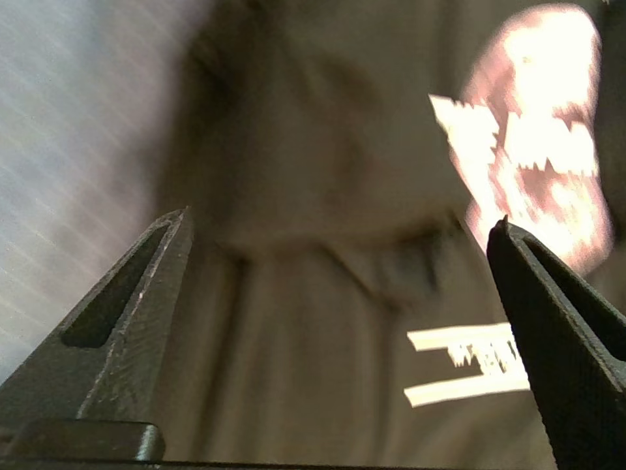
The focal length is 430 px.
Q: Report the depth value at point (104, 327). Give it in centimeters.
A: 8.1 cm.
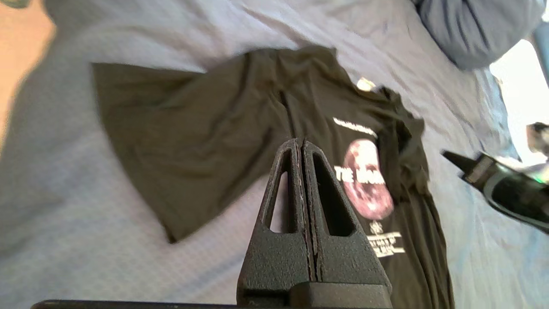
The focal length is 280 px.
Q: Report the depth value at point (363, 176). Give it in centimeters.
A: 47.2 cm.
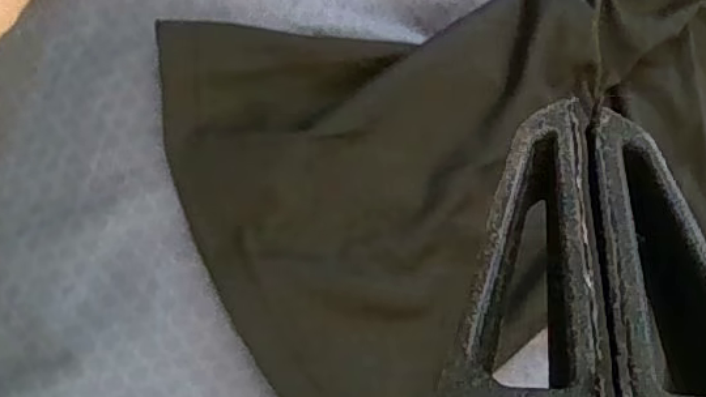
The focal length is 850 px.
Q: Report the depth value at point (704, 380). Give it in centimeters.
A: 9.2 cm.
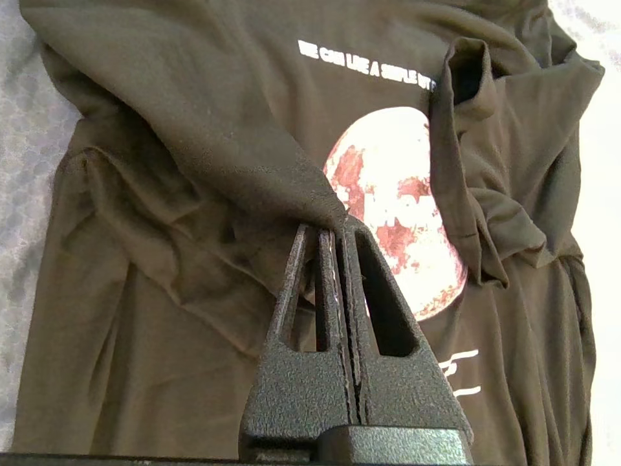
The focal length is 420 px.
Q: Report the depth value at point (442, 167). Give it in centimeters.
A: 27.3 cm.
